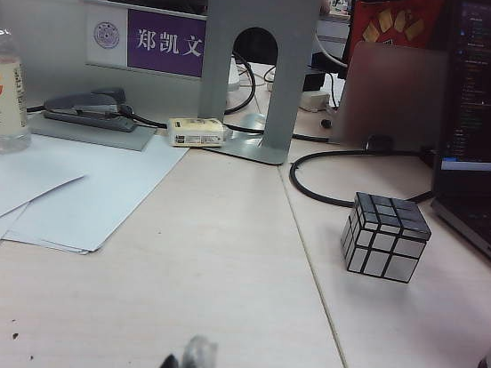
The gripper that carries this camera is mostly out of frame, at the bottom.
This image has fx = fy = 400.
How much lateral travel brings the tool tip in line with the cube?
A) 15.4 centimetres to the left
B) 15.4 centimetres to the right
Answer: B) 15.4 centimetres to the right
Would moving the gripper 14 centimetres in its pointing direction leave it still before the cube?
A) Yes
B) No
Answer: A) Yes
